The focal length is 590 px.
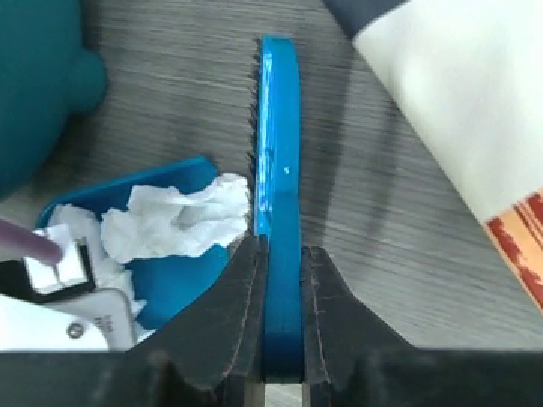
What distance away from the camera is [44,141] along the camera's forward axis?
0.303 metres

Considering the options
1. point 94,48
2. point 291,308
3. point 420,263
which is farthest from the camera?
point 94,48

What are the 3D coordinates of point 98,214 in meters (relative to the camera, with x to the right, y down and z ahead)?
(-0.090, 0.005, 0.310)

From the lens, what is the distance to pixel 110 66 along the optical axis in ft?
1.045

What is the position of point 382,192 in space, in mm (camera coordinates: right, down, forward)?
(47, -5, 246)

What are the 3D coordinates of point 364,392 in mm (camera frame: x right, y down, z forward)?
(6, 13, 40)

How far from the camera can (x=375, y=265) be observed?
0.250m

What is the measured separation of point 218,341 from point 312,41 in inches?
7.76

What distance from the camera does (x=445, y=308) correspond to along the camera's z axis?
0.235 metres

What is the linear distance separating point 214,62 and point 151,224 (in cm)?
8.4

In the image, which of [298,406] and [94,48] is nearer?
[298,406]

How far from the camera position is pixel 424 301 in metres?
0.240

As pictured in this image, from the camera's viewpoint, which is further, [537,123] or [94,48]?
[94,48]

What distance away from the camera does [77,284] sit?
0.662 feet

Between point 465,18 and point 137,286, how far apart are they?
0.200 m

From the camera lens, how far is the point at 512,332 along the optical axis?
0.224 m

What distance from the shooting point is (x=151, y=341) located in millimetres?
86

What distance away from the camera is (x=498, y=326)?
226 millimetres

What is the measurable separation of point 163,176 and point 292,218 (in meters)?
0.162

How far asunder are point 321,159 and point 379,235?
0.042 metres

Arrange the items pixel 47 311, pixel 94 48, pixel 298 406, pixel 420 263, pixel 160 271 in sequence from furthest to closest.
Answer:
pixel 94 48, pixel 160 271, pixel 298 406, pixel 420 263, pixel 47 311

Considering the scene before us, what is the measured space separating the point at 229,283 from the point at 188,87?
197mm
